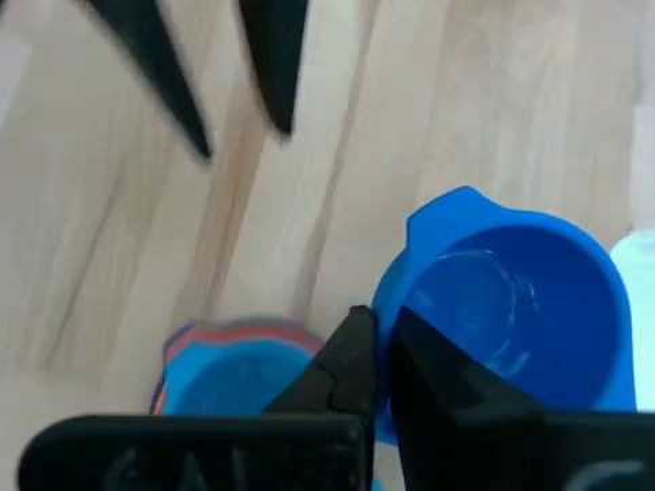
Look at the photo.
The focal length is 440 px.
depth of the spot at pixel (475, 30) 29.4 cm from the camera.
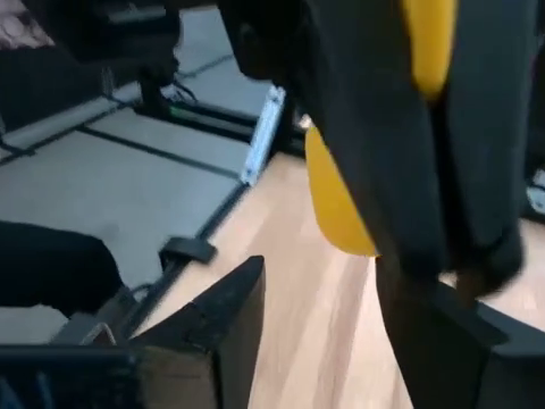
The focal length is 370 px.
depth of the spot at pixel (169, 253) 40.5 cm from the camera.
